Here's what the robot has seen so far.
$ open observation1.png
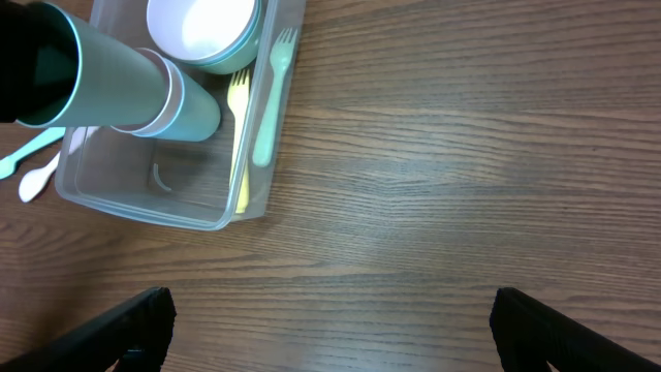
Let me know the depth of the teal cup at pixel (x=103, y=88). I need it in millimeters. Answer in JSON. {"result_mm": 215}
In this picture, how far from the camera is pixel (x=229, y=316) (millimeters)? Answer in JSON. {"result_mm": 362}
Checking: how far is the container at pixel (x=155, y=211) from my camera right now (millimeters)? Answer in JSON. {"result_mm": 288}
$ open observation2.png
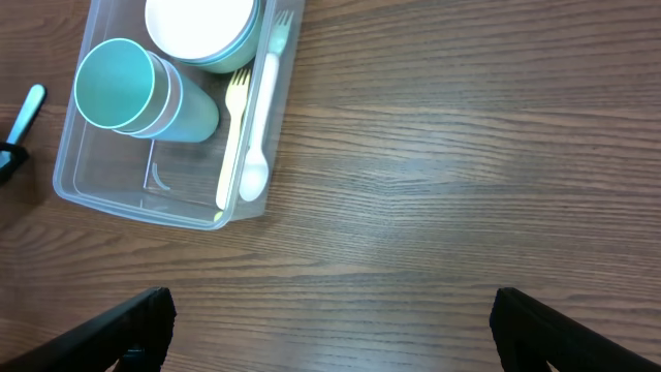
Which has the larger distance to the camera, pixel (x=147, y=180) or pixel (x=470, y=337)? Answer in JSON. {"result": "pixel (x=147, y=180)"}
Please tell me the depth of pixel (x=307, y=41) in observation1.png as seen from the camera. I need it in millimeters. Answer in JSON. {"result_mm": 375}
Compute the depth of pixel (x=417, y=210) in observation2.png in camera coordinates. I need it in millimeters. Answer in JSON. {"result_mm": 329}
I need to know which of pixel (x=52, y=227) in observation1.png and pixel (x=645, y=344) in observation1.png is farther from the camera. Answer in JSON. {"result": "pixel (x=52, y=227) in observation1.png"}
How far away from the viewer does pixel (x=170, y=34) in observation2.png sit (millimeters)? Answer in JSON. {"result_mm": 334}
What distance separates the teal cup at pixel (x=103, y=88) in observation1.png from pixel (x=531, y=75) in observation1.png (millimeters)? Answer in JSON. {"result_mm": 358}
